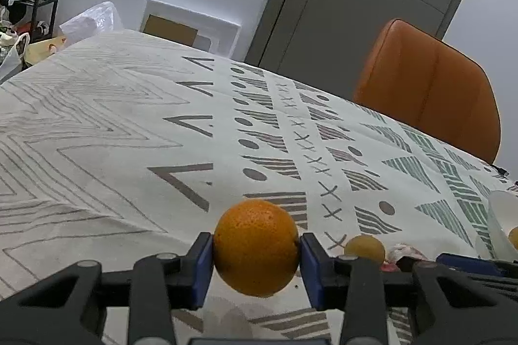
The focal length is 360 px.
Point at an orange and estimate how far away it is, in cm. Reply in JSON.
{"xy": [256, 246], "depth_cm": 13.4}
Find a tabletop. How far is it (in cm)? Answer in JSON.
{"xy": [67, 142], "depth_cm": 22.4}
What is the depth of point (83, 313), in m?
0.070
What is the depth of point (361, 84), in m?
0.704
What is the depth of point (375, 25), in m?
1.631
